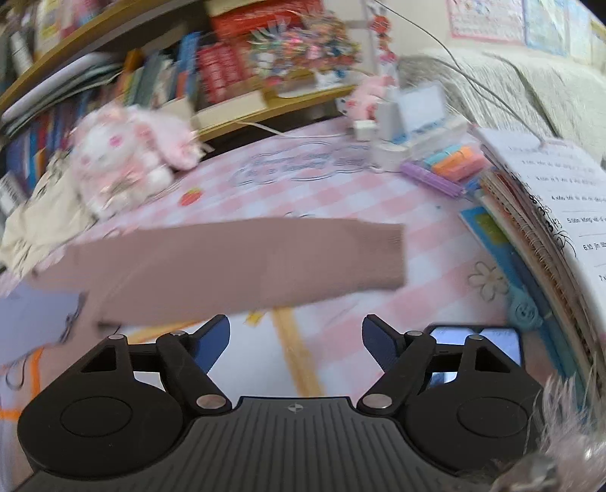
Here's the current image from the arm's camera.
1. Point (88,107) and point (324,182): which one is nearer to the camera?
point (324,182)
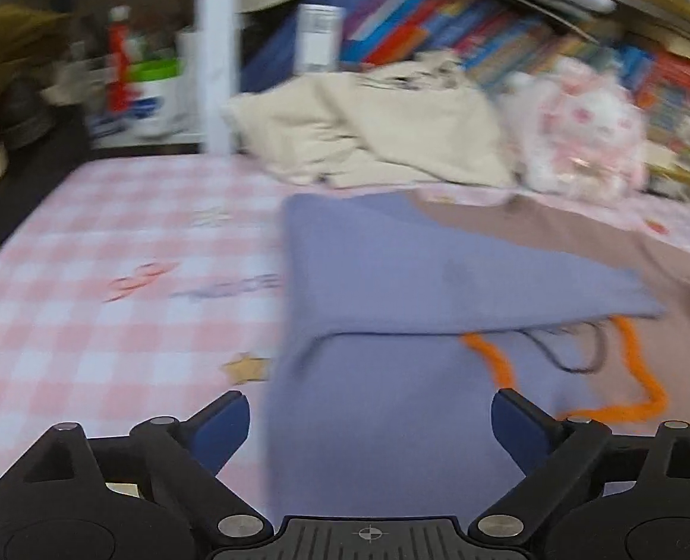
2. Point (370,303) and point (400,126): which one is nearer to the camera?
point (370,303)
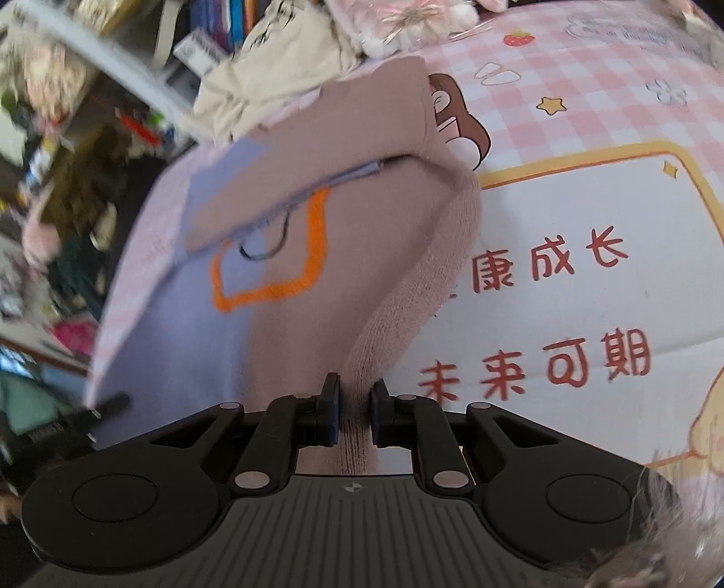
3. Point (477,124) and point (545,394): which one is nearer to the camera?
point (545,394)
